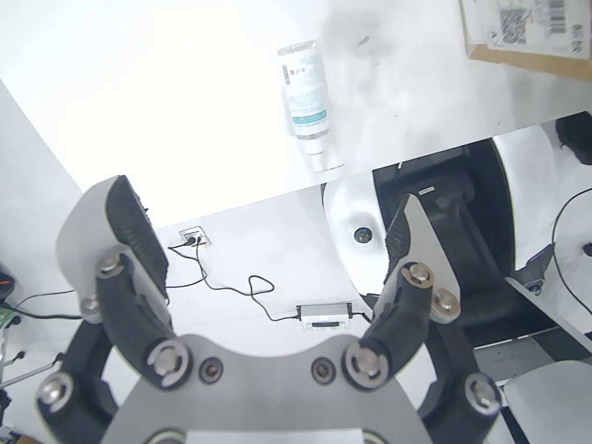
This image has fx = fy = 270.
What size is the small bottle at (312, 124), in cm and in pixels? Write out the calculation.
Actual size ~ 14.0 cm
Edges: (297, 44), (322, 171)
Size in pixels = sqrt((322 - 297)**2 + (171 - 44)**2) = 129 px
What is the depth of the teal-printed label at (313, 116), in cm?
28.6
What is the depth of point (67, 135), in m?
0.350
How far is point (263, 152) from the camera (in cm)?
34.0
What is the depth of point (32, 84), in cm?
31.7
